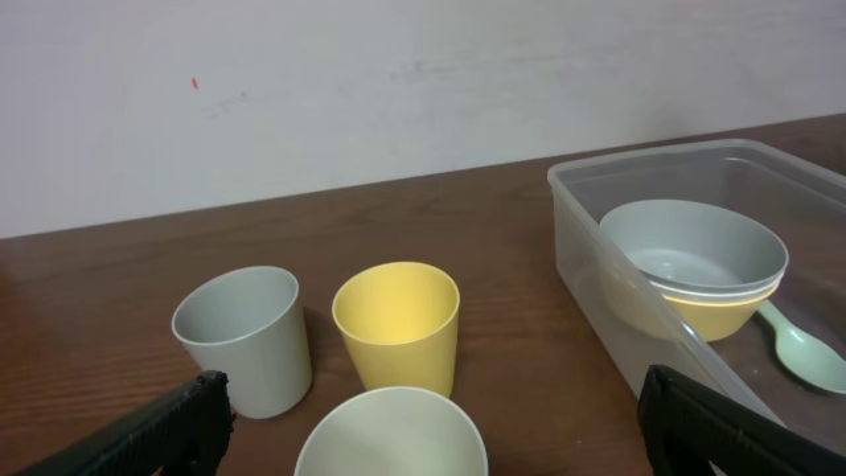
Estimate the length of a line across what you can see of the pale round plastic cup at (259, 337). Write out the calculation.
True size: about 10.1 cm
Opposite edges: (213, 279), (304, 393)
Apparent size = sqrt((304 - 213)^2 + (393 - 279)^2) = 146 px
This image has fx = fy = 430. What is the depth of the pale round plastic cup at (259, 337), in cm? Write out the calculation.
Depth = focal length * true size / apparent size = 430 * 10.1 / 146 = 29.7 cm
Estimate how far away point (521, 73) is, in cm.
54.1
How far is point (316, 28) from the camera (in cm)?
48.7
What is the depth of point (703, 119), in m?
0.602
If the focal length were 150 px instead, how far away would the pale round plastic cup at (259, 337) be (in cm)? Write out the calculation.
Depth = focal length * true size / apparent size = 150 * 10.1 / 146 = 10.4 cm
